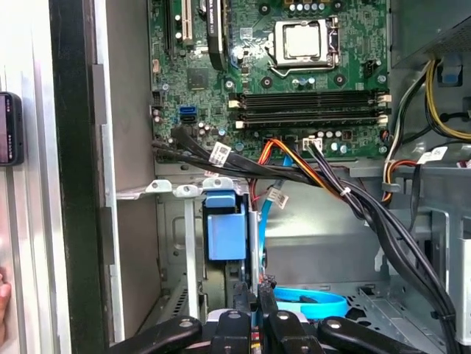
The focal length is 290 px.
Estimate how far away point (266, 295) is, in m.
0.140
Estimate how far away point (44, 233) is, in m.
0.332
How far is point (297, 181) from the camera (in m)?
0.256
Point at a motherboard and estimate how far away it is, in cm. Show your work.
Pixel: (249, 71)
Opposite edges: (152, 79), (387, 79)
Apparent size = 387 - 152 = 235 px
Actual size ≈ 24.2 cm
Distance = focal length * actual size / apparent size = 290 * 24.2 / 235 = 29.9 cm
